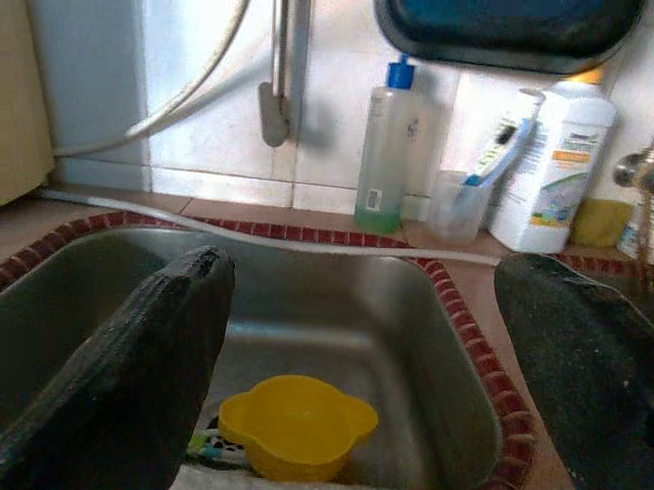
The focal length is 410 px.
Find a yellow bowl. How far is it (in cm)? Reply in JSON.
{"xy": [298, 429], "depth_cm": 37.7}
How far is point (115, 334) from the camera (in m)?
0.062
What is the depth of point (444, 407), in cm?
37.5
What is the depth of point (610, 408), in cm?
6.2
